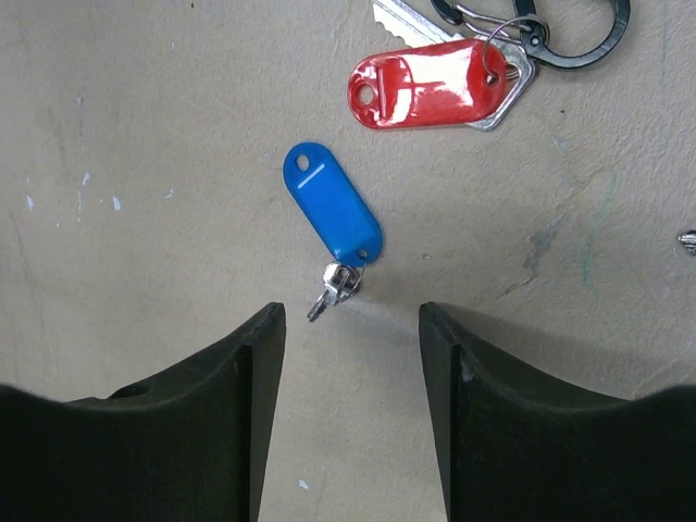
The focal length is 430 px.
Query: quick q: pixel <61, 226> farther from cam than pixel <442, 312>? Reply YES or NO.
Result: YES
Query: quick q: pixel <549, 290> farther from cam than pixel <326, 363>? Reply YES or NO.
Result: NO
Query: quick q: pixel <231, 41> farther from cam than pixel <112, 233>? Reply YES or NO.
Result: NO
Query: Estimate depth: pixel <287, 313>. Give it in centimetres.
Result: 18.0
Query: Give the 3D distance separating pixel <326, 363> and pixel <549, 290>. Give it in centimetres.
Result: 9.3
